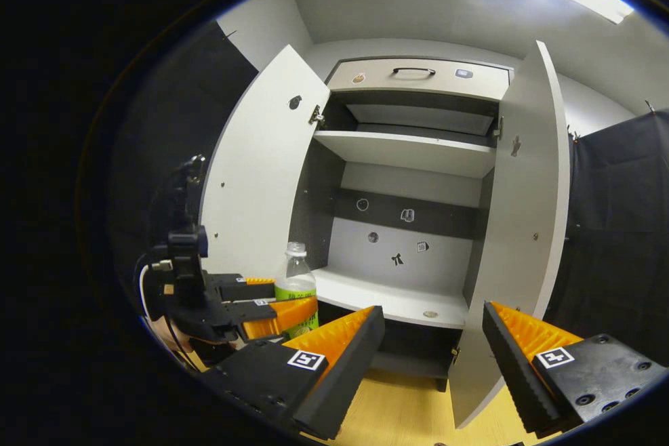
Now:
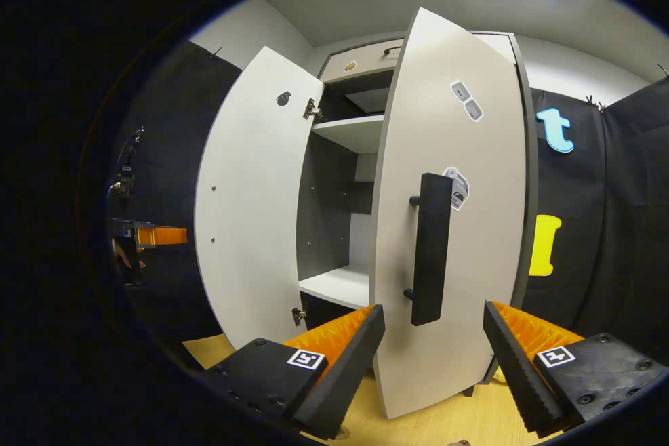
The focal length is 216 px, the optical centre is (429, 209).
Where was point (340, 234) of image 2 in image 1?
[323, 237]
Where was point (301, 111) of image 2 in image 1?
[307, 116]
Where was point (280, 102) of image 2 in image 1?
[292, 105]
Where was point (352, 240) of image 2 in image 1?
[332, 243]
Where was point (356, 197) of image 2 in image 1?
[340, 202]
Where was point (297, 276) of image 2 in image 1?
[286, 276]
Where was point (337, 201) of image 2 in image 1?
[323, 205]
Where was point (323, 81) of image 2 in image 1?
[330, 89]
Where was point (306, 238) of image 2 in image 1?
[295, 239]
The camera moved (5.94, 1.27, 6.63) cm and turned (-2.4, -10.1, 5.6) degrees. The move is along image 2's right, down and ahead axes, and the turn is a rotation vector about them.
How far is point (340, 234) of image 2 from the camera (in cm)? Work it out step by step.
Match in image 1: (323, 237)
Lens distortion: too large to triangulate
Depth by eye ≈ 63.8 cm
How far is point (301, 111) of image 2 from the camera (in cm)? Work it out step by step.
Match in image 1: (307, 116)
Lens distortion: too large to triangulate
Depth by eye ≈ 40.9 cm
